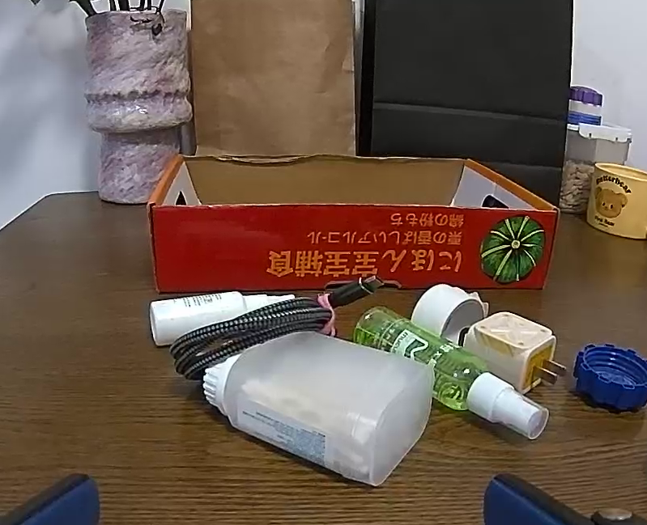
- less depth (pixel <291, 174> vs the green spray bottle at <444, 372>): The green spray bottle at <444, 372>
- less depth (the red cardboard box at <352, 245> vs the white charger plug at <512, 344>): The white charger plug
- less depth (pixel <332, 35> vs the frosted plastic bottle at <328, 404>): The frosted plastic bottle at <328, 404>
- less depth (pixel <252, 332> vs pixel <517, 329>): Pixel <252, 332>
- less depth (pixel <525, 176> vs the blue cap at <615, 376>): The blue cap at <615, 376>
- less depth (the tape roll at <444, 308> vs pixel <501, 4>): The tape roll at <444, 308>
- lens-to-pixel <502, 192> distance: 58.4 cm
